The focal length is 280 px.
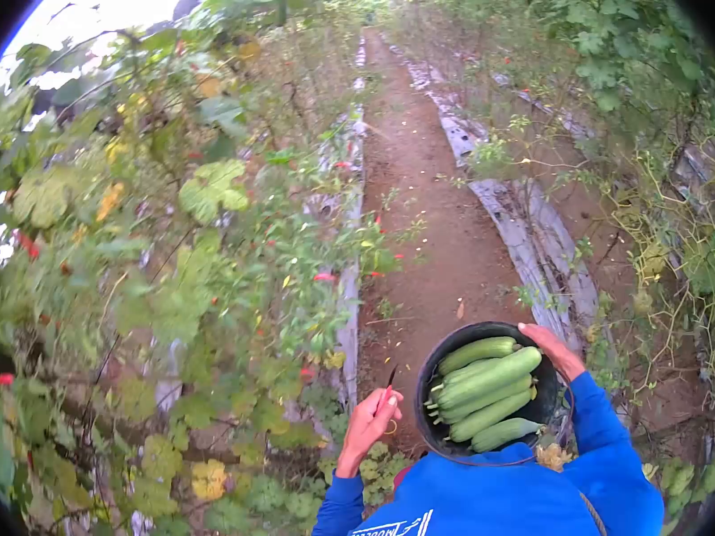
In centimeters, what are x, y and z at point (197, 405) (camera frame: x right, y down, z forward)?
(-35.6, 29.9, 47.4)

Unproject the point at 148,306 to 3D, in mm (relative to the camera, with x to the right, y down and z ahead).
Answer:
(-416, 71, 425)

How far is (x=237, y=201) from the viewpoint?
1.545 ft

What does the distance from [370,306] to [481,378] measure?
1176 millimetres

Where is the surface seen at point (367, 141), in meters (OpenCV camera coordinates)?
(0.103, -1.373, 2.762)

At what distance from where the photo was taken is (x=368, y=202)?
2.191 meters

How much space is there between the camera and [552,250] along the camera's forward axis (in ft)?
4.718

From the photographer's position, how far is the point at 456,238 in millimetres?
1862

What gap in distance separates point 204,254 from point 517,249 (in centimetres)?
168.4

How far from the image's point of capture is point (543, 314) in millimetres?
1253

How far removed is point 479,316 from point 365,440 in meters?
1.298

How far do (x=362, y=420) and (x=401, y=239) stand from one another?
0.784m

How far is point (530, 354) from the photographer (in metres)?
0.443

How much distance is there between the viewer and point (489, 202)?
1.836 metres

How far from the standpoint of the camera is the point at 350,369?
1.361m

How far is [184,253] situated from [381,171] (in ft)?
7.457

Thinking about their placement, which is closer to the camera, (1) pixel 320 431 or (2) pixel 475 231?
(1) pixel 320 431

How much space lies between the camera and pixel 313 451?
3.525ft

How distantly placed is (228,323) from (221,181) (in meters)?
0.272
